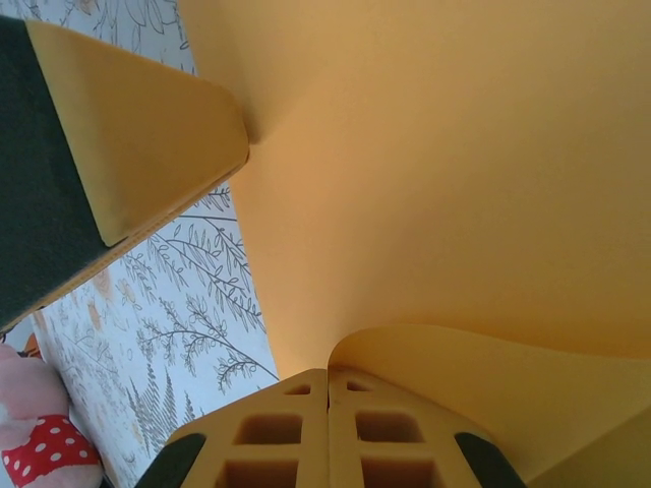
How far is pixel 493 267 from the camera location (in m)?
0.064

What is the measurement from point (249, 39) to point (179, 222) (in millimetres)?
69

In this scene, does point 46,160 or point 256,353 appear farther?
point 256,353

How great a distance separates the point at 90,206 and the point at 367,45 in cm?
5.3

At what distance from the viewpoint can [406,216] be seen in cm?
7.3

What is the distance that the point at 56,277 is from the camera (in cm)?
6.2

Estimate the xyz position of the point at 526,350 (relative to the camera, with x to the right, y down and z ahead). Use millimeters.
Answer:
(31, 17, 62)

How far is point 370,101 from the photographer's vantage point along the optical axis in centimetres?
7.1

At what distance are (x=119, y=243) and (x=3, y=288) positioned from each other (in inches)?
0.68

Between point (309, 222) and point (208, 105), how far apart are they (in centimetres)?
3.3

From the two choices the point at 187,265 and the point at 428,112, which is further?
the point at 187,265

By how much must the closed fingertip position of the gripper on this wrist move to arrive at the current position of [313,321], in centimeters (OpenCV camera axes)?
(-0.4, -1.5, 0.5)

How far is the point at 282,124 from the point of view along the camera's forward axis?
8.8 cm

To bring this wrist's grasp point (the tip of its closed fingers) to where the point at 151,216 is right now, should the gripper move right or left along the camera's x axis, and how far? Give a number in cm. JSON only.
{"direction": "left", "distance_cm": 3.1}

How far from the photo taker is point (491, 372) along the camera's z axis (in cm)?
6.7

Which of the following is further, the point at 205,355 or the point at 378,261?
the point at 205,355

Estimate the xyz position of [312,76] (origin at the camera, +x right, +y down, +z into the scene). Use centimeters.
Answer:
(-0.3, -3.3, 7.8)

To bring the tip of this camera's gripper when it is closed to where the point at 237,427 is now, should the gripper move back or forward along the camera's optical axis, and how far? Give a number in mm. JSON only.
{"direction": "back", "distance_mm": 27}

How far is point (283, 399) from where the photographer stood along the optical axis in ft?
0.248

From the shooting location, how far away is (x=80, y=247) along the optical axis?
0.063 meters

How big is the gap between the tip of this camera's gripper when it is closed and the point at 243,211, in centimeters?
5.0

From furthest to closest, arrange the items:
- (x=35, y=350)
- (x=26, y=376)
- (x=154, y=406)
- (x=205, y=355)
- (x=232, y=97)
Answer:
(x=35, y=350) → (x=26, y=376) → (x=154, y=406) → (x=205, y=355) → (x=232, y=97)

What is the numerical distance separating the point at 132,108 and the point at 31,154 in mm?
17

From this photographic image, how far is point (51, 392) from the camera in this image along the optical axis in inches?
16.62

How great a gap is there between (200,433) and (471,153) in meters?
0.062

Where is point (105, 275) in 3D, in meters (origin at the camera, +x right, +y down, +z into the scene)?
(-0.119, 0.017, 0.215)

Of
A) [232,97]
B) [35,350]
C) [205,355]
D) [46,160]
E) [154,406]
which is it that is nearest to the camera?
[46,160]
